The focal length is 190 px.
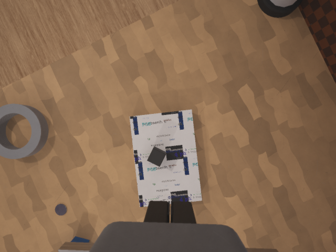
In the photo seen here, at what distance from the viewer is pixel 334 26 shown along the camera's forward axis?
35.0 cm

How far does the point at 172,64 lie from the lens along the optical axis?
40.6 cm

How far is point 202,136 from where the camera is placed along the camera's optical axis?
0.406 meters

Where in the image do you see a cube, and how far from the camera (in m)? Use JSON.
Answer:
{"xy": [156, 156], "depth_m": 0.357}

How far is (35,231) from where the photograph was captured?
16.23 inches

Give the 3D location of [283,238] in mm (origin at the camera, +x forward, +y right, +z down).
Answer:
(405, 251, 243)

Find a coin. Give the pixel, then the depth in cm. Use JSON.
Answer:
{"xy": [61, 209], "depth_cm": 40.9}

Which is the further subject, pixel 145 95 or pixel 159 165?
pixel 145 95

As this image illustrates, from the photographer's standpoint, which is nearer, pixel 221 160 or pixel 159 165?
pixel 159 165

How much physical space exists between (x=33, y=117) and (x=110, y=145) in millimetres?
166

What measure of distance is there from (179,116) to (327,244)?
0.422 metres

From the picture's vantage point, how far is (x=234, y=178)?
406 millimetres

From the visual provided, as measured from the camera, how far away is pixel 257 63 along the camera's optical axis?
40.4cm

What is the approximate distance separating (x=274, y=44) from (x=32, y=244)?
68.8 centimetres

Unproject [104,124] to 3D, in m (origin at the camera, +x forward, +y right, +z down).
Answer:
(0.409, -0.140, -0.003)

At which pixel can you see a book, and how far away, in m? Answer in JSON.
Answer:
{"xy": [176, 162], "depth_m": 0.384}

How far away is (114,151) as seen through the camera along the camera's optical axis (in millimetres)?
409

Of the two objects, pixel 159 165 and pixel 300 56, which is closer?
pixel 159 165

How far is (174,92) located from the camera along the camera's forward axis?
0.406 metres

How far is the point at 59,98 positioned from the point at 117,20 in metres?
1.052
